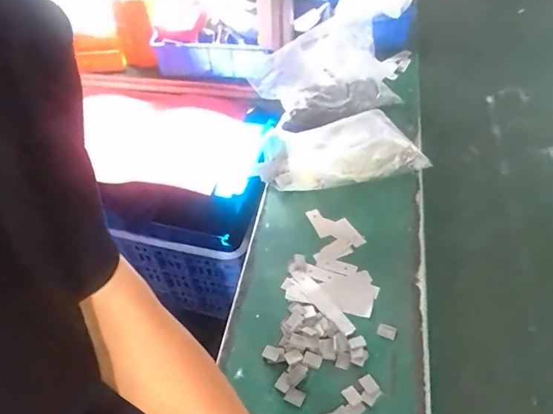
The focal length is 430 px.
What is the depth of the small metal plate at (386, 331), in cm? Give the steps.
Edge pixels: (377, 328), (396, 334)
Real size ~ 2.8 cm
Size in pixels = sqrt((396 - 377)**2 + (334 - 328)**2) = 20 px
Distance from the camera = focal length * real size / size in pixels = 430 * 2.8 / 20 = 60.2 cm
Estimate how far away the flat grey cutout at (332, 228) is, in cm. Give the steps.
Edge pixels: (306, 212), (365, 242)
Real size ~ 11.4 cm
Size in pixels = sqrt((365 - 306)**2 + (242 - 212)**2) = 66 px
Distance from the camera = focal length * real size / size in pixels = 430 * 11.4 / 66 = 74.3 cm
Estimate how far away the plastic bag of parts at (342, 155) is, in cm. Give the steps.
Edge pixels: (252, 172), (431, 163)
Real size ~ 33.4 cm
Size in pixels = sqrt((431 - 252)**2 + (172 - 163)**2) = 179 px
Distance from the camera = focal length * real size / size in pixels = 430 * 33.4 / 179 = 80.2 cm
